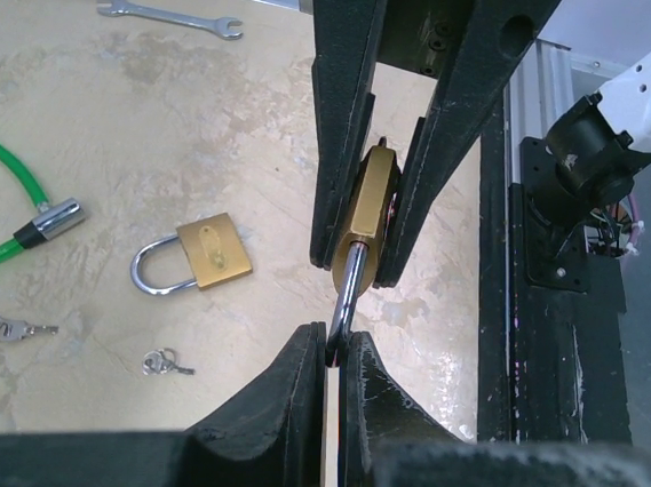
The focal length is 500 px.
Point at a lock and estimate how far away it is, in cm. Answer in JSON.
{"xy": [219, 262], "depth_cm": 45.2}
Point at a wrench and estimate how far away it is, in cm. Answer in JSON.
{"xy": [114, 7], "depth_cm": 59.0}
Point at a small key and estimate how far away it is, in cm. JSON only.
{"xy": [158, 359], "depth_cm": 41.6}
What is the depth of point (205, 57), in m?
0.584
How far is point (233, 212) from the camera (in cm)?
49.6
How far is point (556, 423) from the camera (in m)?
0.451
